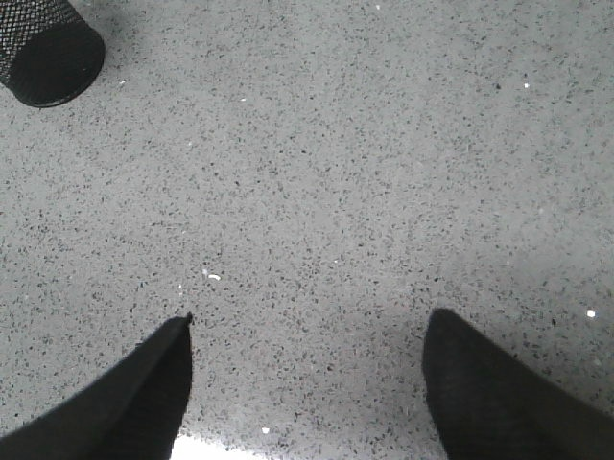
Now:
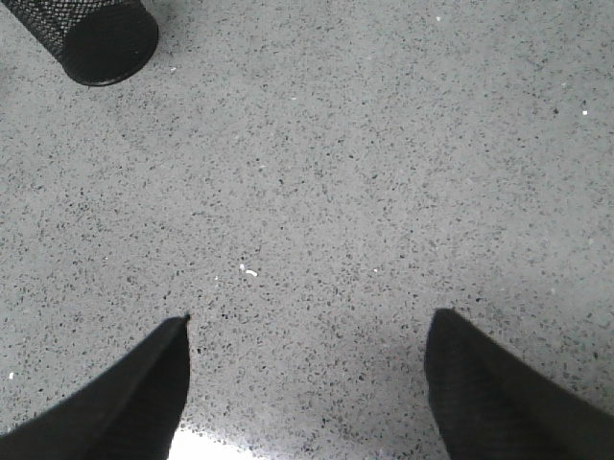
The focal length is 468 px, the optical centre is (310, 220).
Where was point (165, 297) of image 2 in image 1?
[131, 310]
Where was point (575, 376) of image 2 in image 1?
[535, 344]
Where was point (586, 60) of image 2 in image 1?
[524, 34]
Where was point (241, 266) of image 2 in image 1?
[204, 272]
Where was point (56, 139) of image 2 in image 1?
[11, 164]
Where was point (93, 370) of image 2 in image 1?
[66, 390]
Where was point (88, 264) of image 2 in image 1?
[53, 285]
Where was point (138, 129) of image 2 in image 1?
[92, 146]
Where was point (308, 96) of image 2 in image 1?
[257, 96]
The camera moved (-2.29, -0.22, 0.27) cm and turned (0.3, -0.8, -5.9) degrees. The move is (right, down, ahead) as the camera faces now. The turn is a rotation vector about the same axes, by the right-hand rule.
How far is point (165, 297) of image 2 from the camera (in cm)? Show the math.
Match in image 1: (131, 310)
Lens distortion: small
Corrected for the turn = (131, 310) rotated by (-0.3, 0.8, 5.9) degrees = (130, 294)
Disparity in x = 130 - 165 = -35 px
Pixels from centre = 130 - 310 = -180 px
Depth = (focal length * move right - pixels from centre * move ahead) / disparity = (468 * (-2.29) - (-180) * 0.27) / (-35) = (-1071.72 - (-48.6)) / (-35) = -1023.12 / (-35) = 29.2 cm
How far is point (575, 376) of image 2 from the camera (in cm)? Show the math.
Match in image 1: (535, 344)
Lens distortion: small
Corrected for the turn = (535, 344) rotated by (-0.3, 0.8, 5.9) degrees = (529, 370)
Disparity in x = 529 - 575 = -46 px
Pixels from centre = 529 - 310 = 219 px
Depth = (focal length * move right - pixels from centre * move ahead) / disparity = (468 * (-2.29) - 219 * 0.27) / (-46) = (-1071.72 - 59.13) / (-46) = -1130.85 / (-46) = 24.6 cm
